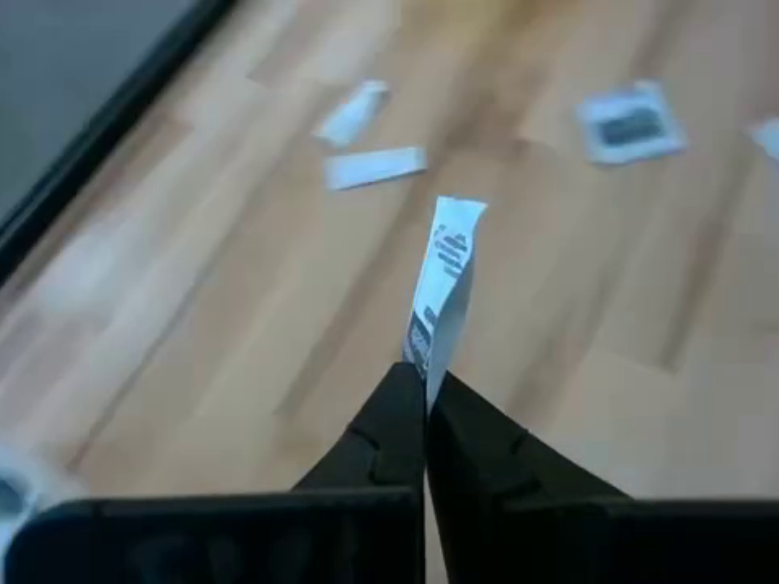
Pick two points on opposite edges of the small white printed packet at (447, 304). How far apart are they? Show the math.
Actual span ~ 1.0 cm
Edges: (415, 297), (467, 309)
Span in pixels = sqrt((467 - 415)**2 + (309 - 297)**2) = 53 px
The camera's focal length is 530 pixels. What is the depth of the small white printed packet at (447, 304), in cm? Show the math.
Distance = focal length * actual span / span in pixels = 530 * 1.0 / 53 = 10.0 cm
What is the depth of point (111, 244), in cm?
35.6
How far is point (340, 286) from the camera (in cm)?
31.2
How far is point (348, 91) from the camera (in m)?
0.376
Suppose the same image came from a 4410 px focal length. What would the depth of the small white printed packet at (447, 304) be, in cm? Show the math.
Distance = focal length * actual span / span in pixels = 4410 * 1.0 / 53 = 83.2 cm
